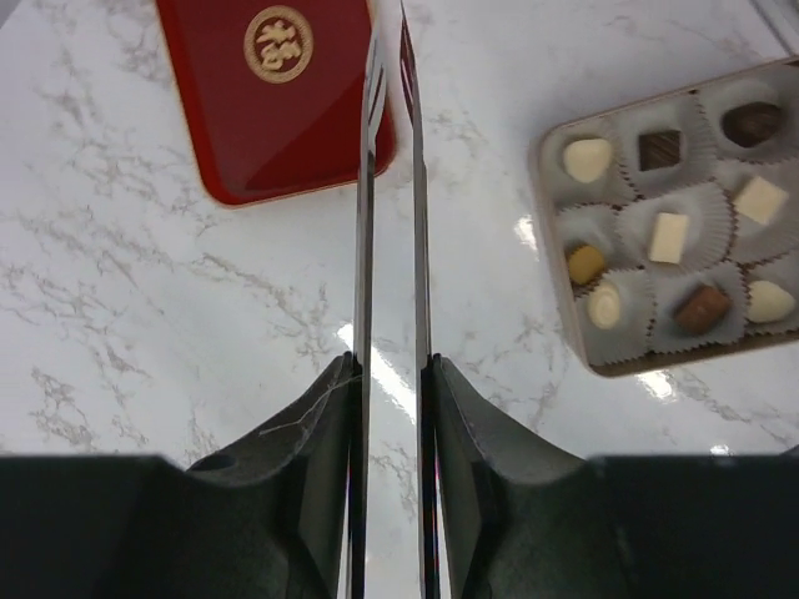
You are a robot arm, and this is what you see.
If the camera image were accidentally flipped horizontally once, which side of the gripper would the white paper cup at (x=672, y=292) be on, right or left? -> left
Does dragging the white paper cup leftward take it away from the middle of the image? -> no
